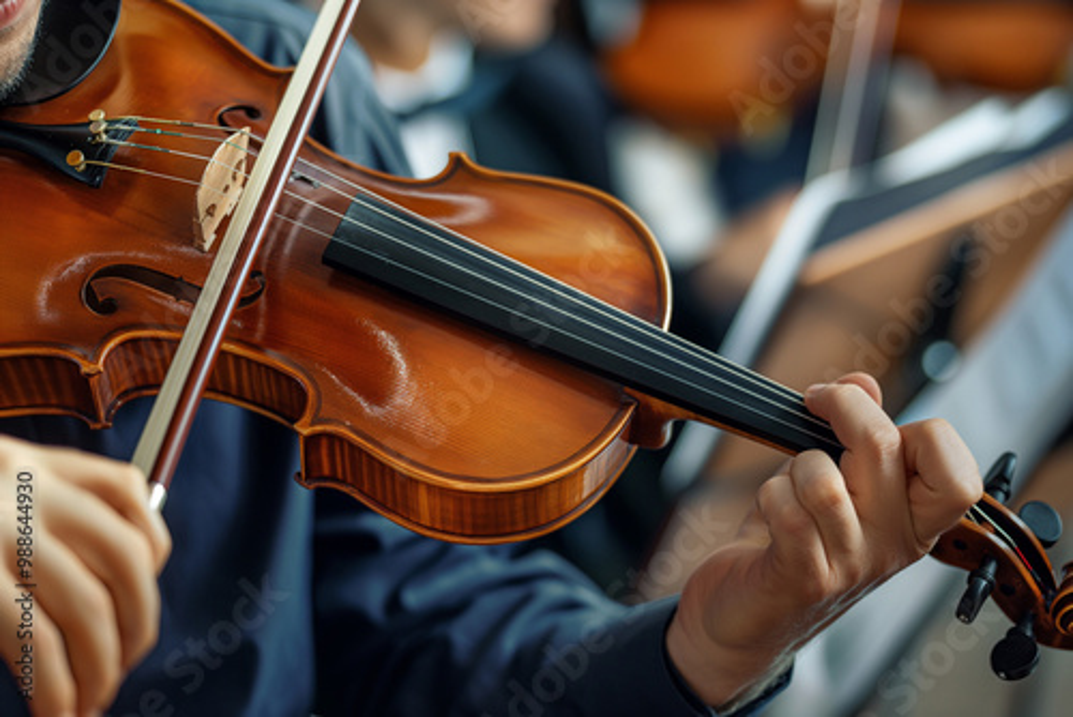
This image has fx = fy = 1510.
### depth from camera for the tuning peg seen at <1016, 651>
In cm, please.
46 cm

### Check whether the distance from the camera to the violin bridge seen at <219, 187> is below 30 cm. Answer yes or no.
no

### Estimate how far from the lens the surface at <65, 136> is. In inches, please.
19 in

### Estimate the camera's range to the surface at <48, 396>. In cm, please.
47 cm

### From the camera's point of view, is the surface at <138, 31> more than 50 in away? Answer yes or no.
no

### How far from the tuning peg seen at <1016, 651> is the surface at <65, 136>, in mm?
342 mm

